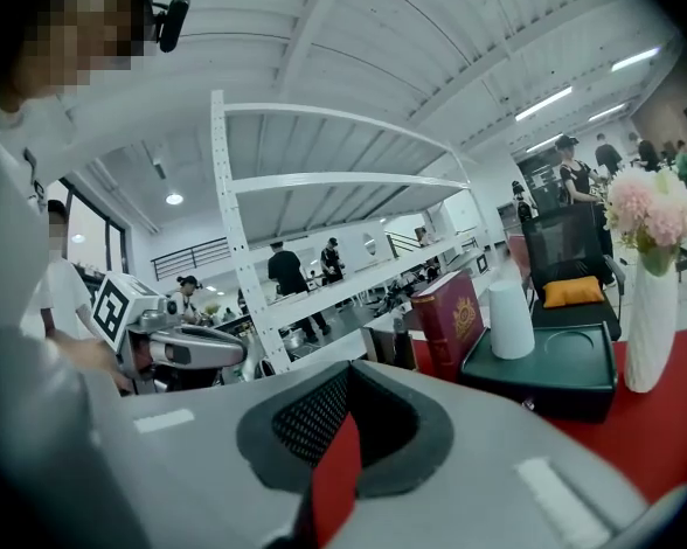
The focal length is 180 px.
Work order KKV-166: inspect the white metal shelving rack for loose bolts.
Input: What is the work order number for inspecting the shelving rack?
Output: The work order number is KKV-166.
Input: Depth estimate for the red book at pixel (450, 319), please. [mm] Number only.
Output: 274
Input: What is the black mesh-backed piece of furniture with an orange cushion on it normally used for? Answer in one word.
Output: Sitting
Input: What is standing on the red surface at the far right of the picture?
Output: It is a white vase holding pink flowers.
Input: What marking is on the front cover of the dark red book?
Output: It has an ornate gold emblem on its cover.
